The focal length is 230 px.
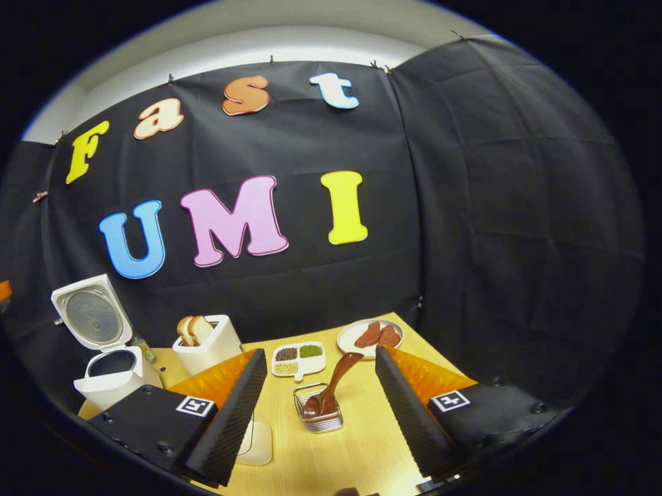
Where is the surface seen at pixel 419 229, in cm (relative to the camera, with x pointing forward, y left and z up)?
(92.3, -39.1, 9.2)

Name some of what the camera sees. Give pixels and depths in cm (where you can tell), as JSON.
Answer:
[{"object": "toaster", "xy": [206, 348], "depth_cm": 42.3}, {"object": "chopstick holder", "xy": [325, 426]}, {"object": "wooden spoon", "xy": [332, 389], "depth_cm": 31.0}]

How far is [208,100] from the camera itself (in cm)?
61.6

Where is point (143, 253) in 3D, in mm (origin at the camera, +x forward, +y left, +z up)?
(631, 720, -18)

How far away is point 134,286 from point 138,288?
0.076 ft

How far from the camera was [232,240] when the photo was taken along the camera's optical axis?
0.726 m

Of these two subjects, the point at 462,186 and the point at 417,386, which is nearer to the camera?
the point at 417,386

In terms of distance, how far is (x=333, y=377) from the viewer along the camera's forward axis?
1.026 feet

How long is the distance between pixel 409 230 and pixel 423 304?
0.402 m

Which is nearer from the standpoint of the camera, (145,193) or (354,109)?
(145,193)

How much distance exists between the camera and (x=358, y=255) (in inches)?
33.28

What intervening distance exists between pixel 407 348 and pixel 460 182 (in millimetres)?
691

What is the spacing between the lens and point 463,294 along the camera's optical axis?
30.53 inches

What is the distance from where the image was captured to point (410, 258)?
91.6 centimetres

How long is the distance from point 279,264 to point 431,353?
0.589 meters

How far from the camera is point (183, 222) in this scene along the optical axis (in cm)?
67.2

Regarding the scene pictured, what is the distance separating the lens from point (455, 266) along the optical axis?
31.55 inches
